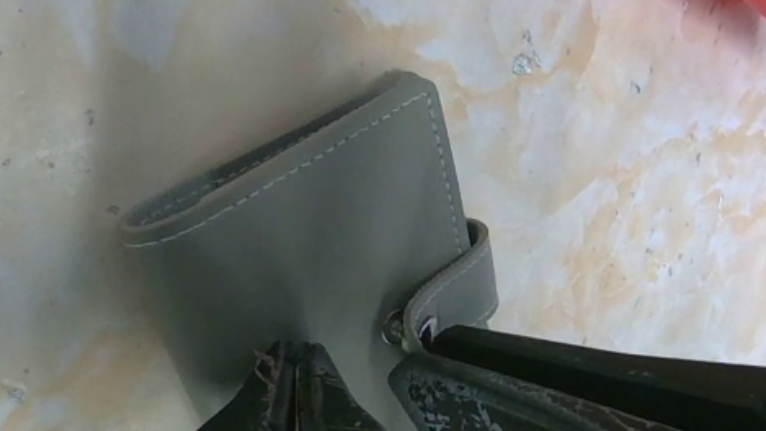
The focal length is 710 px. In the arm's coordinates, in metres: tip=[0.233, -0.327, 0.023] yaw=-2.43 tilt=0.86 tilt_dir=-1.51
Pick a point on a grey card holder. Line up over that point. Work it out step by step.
Grey card holder: pixel (317, 247)
Going straight down, the gripper lands at: (255, 341)
Error right in the picture ≈ 0.005 m
Error up in the picture ≈ 0.024 m
Picture right, in the arm's axes = (cos(yaw), sin(yaw)) = (cos(-2.43), sin(-2.43)) = (-0.757, -0.653)
Picture up, in the arm's axes = (-sin(yaw), cos(yaw)) = (0.653, -0.757)
Move = error right · picture right + error up · picture up = 0.005 · (-0.757, -0.653) + 0.024 · (0.653, -0.757) = (0.012, -0.021) m
Goal = tip + move = (0.233, -0.327) + (0.012, -0.021) = (0.245, -0.348) m
Length of the move = √(0.012² + (-0.021)²) = 0.024 m
Already lined up (within 0.02 m)? 0.024 ≥ 0.02, so no
